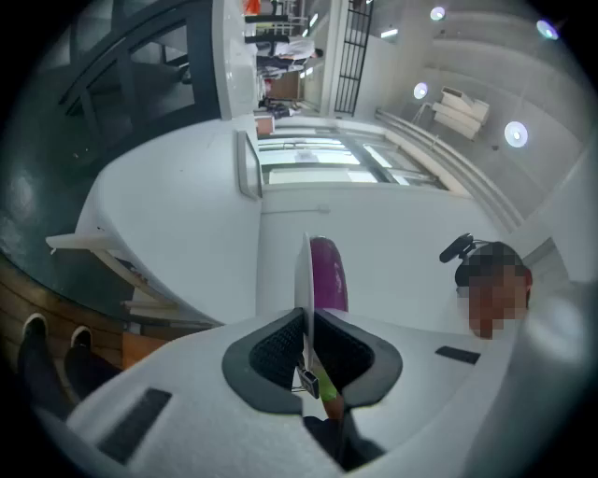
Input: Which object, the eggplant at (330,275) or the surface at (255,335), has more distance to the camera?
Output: It would be the eggplant at (330,275).
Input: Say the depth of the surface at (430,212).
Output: About 124 centimetres from the camera.
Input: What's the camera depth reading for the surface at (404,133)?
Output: I'd say 301 centimetres.
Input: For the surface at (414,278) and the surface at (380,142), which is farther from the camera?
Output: That would be the surface at (380,142).
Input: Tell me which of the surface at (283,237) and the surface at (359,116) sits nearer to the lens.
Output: The surface at (283,237) is in front.
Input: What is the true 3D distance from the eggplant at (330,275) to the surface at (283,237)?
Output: Approximately 89 centimetres.
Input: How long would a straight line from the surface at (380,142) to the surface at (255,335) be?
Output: About 504 centimetres.
